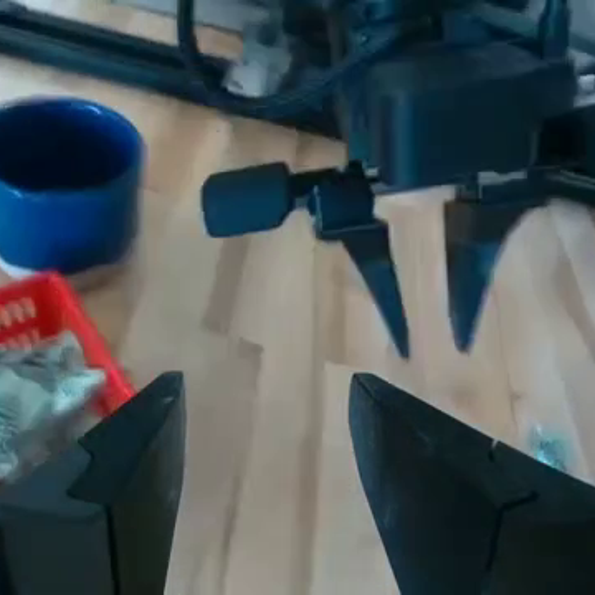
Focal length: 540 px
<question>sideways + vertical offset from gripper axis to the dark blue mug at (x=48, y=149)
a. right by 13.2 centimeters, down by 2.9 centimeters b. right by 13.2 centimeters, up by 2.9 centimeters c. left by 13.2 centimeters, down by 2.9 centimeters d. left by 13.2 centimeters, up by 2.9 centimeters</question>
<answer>d.</answer>
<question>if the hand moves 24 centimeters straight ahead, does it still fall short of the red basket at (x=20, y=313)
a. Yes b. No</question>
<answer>b.</answer>
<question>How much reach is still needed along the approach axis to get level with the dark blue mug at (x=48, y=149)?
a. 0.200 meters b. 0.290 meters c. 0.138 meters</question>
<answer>b.</answer>
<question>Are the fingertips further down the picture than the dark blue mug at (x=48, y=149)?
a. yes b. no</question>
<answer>a.</answer>
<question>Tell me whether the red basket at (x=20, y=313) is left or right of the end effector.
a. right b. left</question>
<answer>b.</answer>
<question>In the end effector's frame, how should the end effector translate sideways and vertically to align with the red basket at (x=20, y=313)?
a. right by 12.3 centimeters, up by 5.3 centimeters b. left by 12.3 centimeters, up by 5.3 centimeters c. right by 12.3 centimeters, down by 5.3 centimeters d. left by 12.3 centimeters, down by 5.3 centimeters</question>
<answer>d.</answer>
